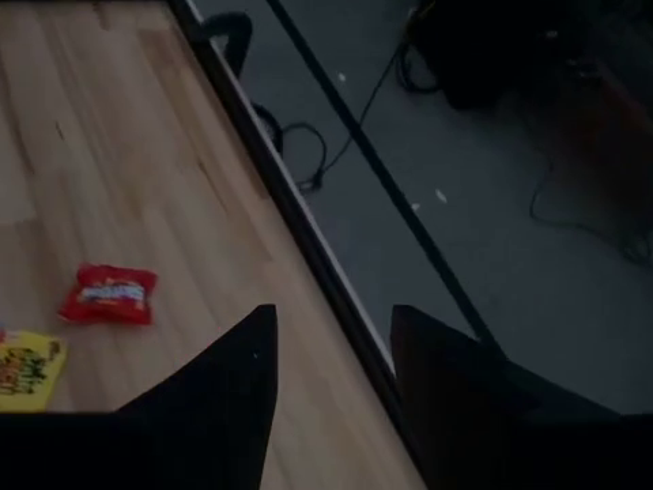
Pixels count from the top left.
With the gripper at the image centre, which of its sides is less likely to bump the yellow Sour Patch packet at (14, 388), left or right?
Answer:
Right.
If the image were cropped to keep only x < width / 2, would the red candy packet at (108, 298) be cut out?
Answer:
No.
